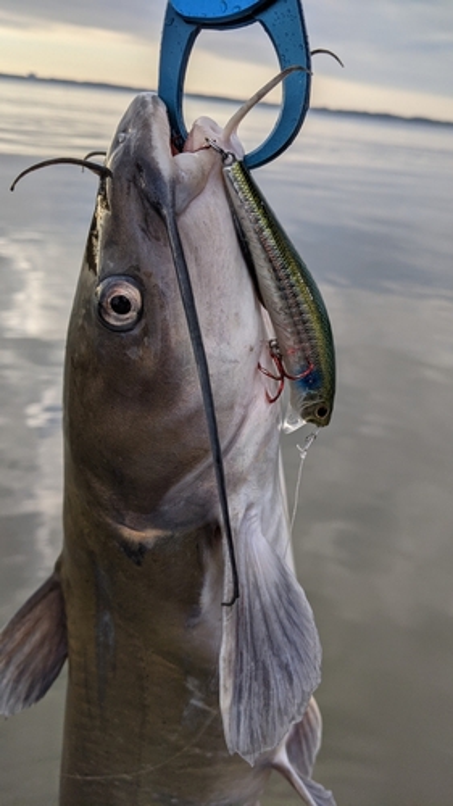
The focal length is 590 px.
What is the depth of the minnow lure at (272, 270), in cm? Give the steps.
Endpoints: (256, 92), (290, 431)
Actual span ≈ 12.3 cm
Span in pixels = √((290 - 256)² + (431 - 92)²) = 341 px
Distance = focal length · actual span / span in pixels = 590 · 12.3 / 341 = 21.3 cm
